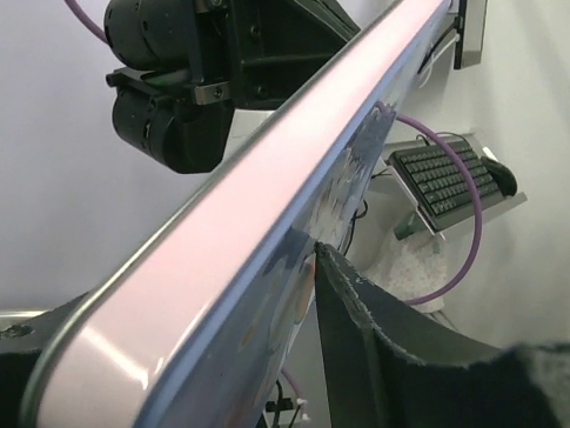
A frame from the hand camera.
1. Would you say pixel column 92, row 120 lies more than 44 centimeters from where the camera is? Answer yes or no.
Yes
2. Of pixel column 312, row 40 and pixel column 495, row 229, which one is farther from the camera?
Pixel column 495, row 229
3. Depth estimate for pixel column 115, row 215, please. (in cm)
Approximately 79.4 centimeters
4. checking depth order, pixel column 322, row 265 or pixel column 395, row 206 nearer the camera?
Pixel column 322, row 265
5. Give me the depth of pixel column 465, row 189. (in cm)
Approximately 82.2 centimeters
